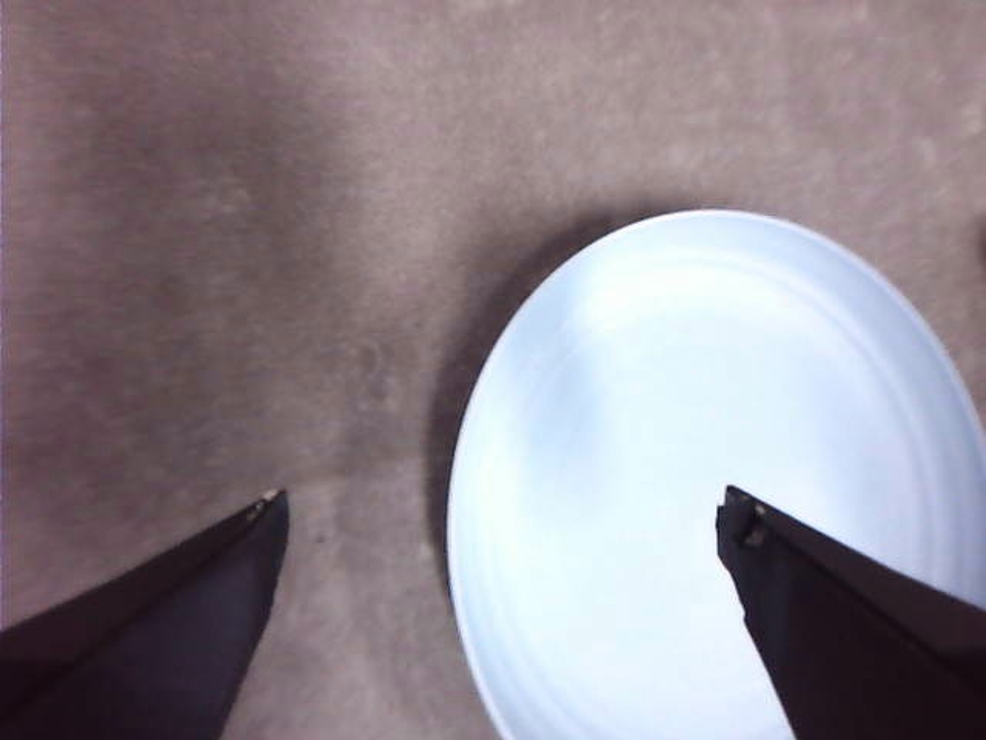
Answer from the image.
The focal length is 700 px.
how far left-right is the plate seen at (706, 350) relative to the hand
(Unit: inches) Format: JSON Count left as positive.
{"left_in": -3}
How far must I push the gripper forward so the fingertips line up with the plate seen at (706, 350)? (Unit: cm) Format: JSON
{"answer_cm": 12}
